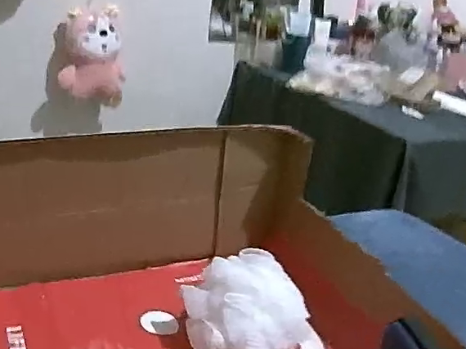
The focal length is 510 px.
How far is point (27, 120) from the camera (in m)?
1.27
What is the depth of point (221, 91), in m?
1.46
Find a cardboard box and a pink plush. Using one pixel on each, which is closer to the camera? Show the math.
Cardboard box: at (103, 204), depth: about 43.4 cm
Pink plush: at (94, 75), depth: about 121.5 cm
Compare the depths: 43.4 < 121.5
Closer to the camera: cardboard box
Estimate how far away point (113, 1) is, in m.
1.23
